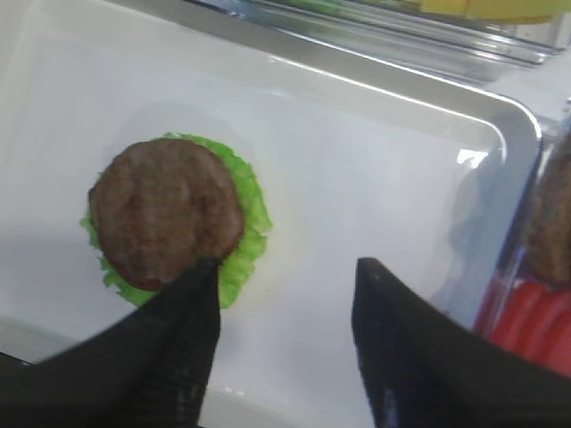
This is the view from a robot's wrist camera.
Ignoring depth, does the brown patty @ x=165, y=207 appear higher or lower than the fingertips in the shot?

higher

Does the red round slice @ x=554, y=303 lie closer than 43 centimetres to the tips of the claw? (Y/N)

Y

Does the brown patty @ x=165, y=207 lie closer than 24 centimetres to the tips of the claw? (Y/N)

Y

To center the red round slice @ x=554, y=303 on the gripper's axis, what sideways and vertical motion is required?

15.1 centimetres to the right / 7.1 centimetres down

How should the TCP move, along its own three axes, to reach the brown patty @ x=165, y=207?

7.2 centimetres to the left / 2.5 centimetres down / 14.1 centimetres forward

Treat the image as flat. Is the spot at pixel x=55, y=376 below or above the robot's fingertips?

below

